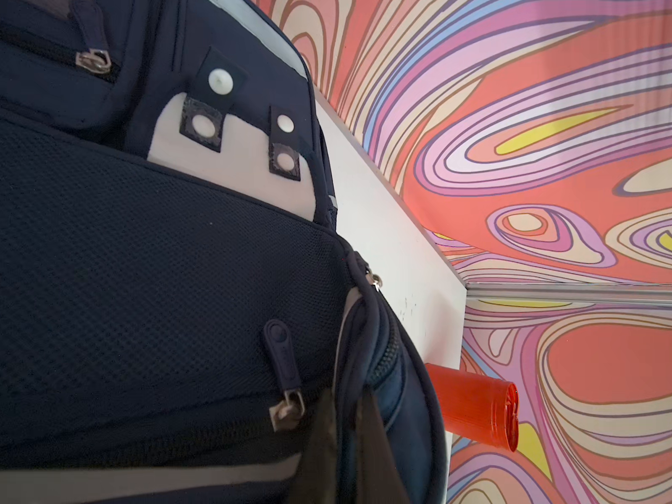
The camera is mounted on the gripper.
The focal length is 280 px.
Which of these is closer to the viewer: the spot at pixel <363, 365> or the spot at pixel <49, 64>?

spot at pixel <363, 365>

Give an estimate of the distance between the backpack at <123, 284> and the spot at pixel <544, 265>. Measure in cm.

79.6

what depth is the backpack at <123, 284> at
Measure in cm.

10.3

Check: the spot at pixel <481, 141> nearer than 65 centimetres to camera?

yes

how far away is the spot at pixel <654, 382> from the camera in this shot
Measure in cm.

55.5

